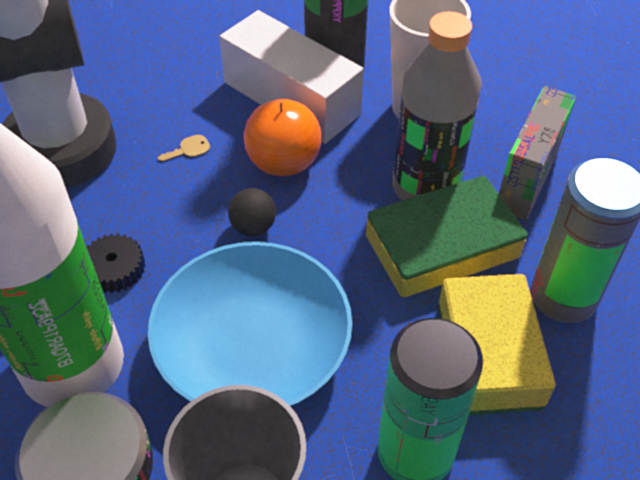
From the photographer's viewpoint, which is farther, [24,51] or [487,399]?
[24,51]

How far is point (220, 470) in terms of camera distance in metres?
0.552

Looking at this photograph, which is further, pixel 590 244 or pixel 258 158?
pixel 258 158

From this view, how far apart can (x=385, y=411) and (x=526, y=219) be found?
264mm

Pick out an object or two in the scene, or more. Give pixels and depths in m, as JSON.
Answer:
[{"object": "key", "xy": [189, 148], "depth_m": 0.748}, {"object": "can", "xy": [586, 239], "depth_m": 0.554}]

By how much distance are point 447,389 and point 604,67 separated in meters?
0.502

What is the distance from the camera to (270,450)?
53.7cm

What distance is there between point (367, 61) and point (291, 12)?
0.370 feet

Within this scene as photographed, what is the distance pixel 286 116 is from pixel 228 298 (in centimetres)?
16.3

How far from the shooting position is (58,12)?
24.05 inches

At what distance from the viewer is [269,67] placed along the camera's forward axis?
2.428ft

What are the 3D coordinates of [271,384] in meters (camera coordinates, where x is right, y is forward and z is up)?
(-0.035, 0.596, -0.105)

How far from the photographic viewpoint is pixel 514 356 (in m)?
0.574

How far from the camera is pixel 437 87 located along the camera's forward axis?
23.98 inches

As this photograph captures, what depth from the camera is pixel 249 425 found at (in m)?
0.527

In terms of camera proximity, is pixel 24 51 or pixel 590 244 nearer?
pixel 590 244

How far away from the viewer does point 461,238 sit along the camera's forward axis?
648mm

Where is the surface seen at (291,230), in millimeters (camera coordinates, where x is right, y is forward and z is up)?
(-24, 692, 8)
